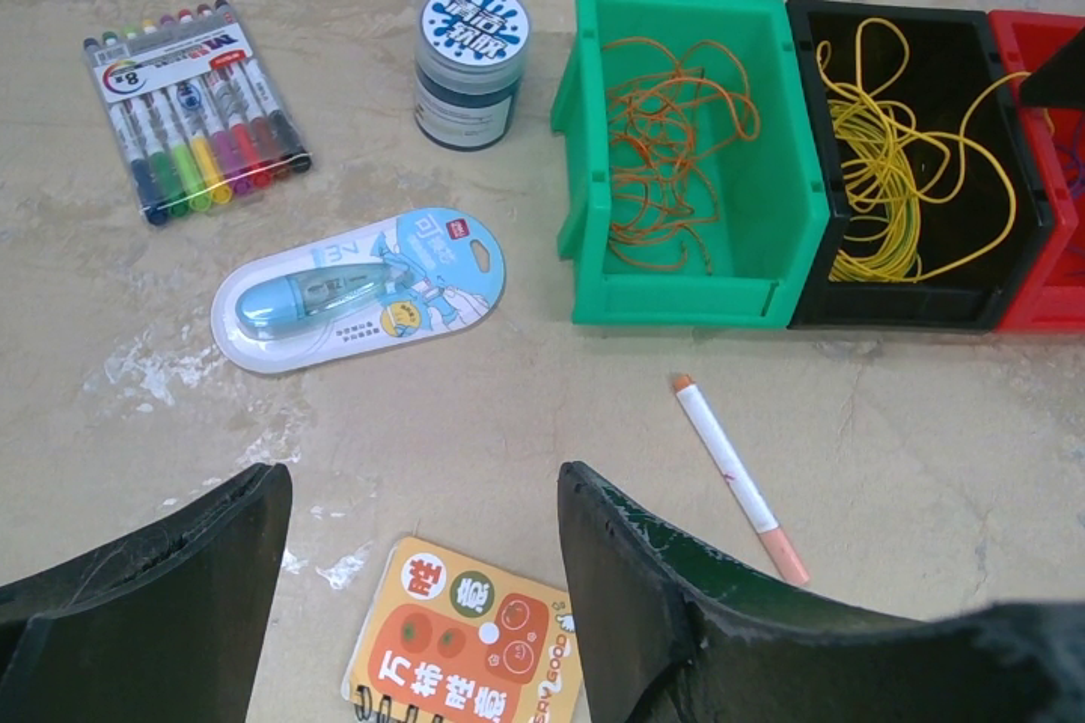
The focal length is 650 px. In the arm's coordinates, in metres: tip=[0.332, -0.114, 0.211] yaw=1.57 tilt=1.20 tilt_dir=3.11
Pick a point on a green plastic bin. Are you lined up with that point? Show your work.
Green plastic bin: at (772, 181)
Where the gripper would land if lowered straight down: (413, 551)
Gap right in the image ≈ 0.192 m
Gap up in the image ≈ 0.192 m
Image right, in the arm's axes = (cos(yaw), sin(yaw)) = (cos(1.57), sin(1.57)) = (0.001, 1.000)
Image up, in the arm's axes = (-sin(yaw), cos(yaw)) = (-1.000, 0.001)
Move = gap right × image right + gap up × image up = 0.192 × (0.001, 1.000) + 0.192 × (-1.000, 0.001) = (-0.192, 0.192) m
New position = tip + move = (0.332, -0.114) + (-0.192, 0.192) = (0.140, 0.078) m
Distance to move = √((-0.192)² + 0.192²) = 0.272 m
Lined up (within 0.02 m)? 0.272 ≥ 0.02, so no
